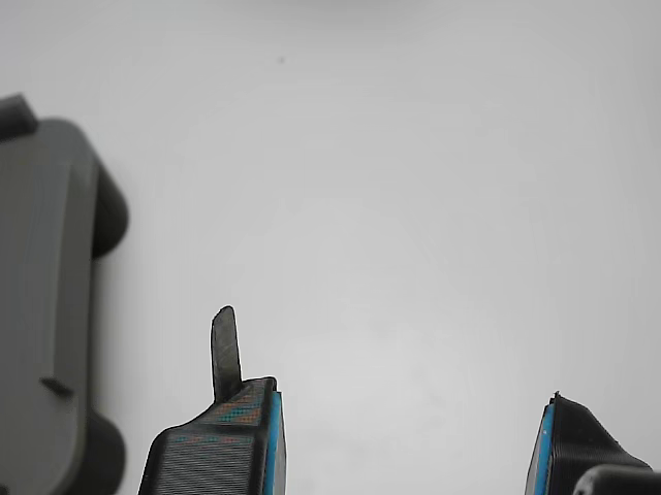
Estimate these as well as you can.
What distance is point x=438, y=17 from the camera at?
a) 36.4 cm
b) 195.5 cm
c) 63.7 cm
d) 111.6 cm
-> a
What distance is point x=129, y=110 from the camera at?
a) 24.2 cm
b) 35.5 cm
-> b
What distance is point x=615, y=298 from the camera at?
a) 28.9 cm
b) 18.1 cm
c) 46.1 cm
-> a
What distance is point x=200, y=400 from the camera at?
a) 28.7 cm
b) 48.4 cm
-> a
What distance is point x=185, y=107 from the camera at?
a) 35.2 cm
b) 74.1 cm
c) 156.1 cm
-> a
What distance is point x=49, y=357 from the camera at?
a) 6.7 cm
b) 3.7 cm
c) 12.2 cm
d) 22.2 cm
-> d
